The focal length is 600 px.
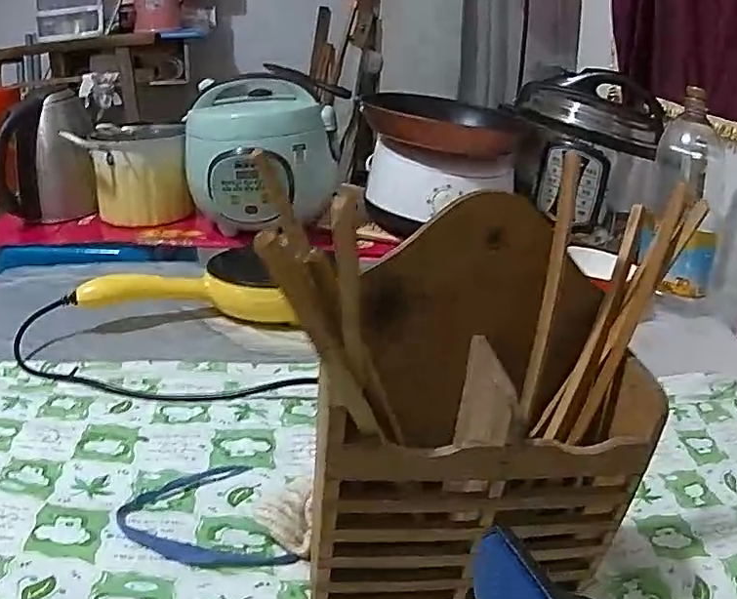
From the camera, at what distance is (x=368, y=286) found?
24.9 centimetres

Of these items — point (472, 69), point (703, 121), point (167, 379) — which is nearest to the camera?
point (167, 379)

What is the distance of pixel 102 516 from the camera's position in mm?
298

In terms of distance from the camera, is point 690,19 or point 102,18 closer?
point 690,19

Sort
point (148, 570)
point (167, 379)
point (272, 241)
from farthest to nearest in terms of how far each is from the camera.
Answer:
1. point (167, 379)
2. point (148, 570)
3. point (272, 241)

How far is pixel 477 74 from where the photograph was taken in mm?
2168

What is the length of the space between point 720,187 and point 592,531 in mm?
776

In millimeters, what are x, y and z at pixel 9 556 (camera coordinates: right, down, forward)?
(-187, 137, 256)

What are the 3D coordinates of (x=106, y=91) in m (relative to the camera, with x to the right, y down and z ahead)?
(-0.792, -0.686, 1.700)

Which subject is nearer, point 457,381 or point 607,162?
point 457,381

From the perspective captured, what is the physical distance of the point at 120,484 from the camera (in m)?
0.333

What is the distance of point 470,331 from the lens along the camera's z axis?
0.863ft

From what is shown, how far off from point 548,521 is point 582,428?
0.044 m

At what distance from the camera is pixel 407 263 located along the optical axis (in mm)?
249

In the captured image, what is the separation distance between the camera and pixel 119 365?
0.477 m

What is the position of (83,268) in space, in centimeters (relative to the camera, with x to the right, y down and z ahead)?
(-37.5, -4.7, 73.6)

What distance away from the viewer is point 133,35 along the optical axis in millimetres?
1689

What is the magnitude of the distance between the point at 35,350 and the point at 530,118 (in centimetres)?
74.8

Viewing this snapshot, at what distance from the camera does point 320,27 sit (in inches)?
84.79

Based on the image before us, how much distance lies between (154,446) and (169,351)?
0.159 m

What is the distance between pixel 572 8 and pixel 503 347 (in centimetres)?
230.8

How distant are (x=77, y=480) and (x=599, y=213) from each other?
0.765m

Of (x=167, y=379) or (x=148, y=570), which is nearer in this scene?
(x=148, y=570)
